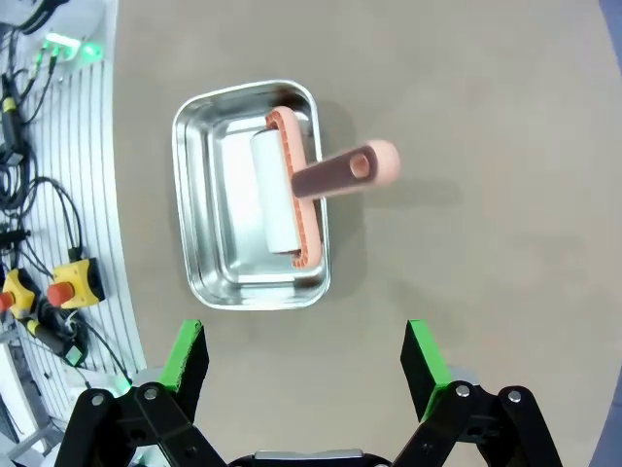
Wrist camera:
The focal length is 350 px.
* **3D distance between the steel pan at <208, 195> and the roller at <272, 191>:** 8.1 cm
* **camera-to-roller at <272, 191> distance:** 28.6 cm
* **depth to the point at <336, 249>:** 32.9 cm
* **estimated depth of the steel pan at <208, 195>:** 33.0 cm
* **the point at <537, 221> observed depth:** 29.4 cm
